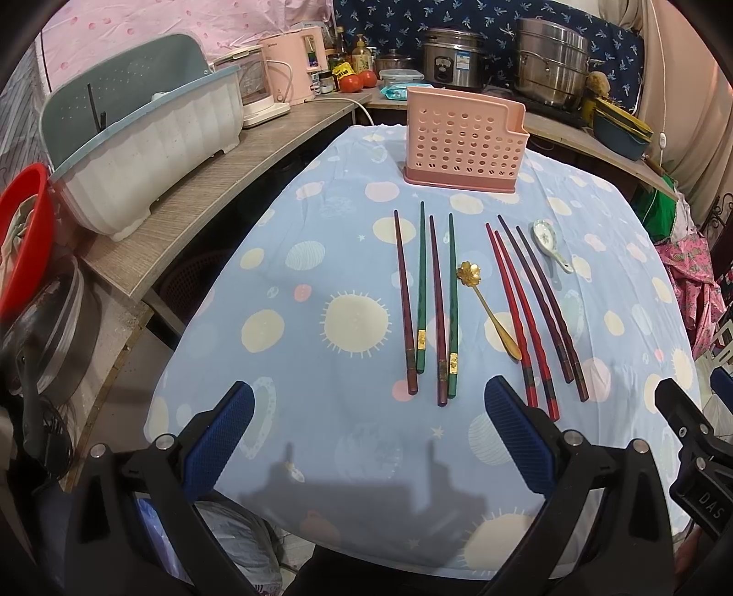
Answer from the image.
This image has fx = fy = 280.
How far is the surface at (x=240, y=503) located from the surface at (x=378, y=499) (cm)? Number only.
11.4

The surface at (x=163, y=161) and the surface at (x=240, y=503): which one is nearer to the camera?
surface at (x=240, y=503)

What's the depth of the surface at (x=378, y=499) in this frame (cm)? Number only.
17.2

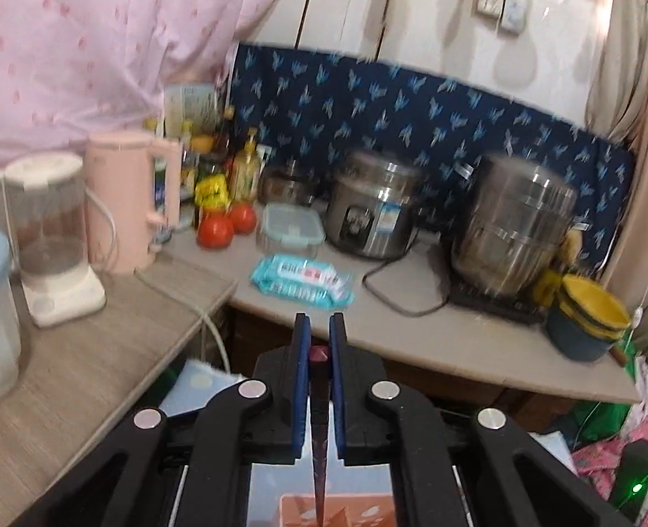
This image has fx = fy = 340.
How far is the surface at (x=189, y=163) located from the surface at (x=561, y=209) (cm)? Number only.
94.9

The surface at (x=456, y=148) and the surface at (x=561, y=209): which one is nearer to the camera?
surface at (x=561, y=209)

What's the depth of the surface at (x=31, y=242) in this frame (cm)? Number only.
37.6

